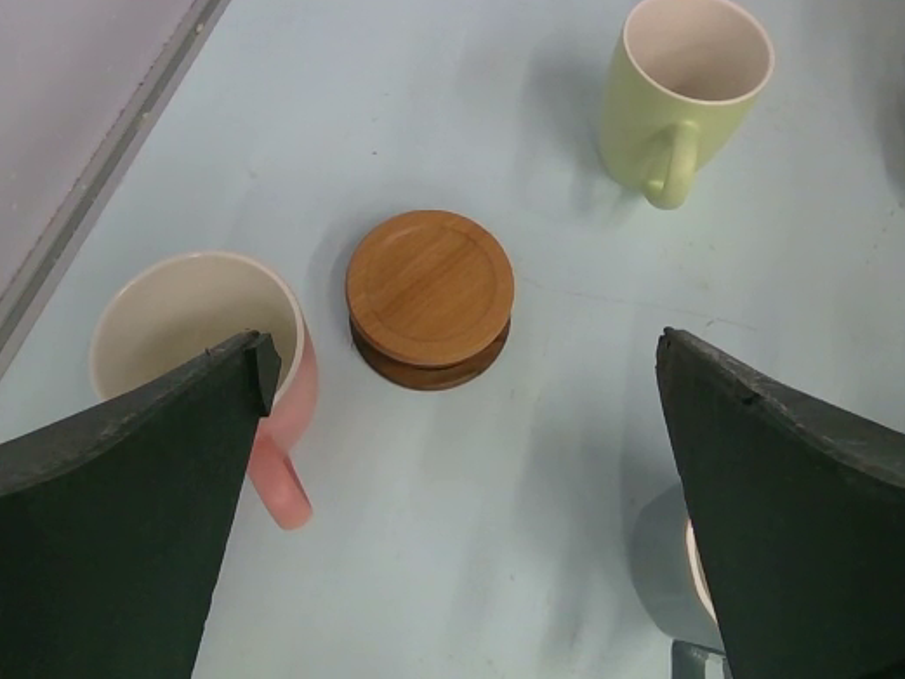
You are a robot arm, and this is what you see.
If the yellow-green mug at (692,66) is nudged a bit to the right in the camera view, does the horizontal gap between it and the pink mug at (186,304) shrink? no
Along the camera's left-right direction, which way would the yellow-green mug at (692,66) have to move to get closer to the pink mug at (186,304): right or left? left
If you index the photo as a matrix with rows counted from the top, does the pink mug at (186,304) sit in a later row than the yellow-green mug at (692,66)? yes
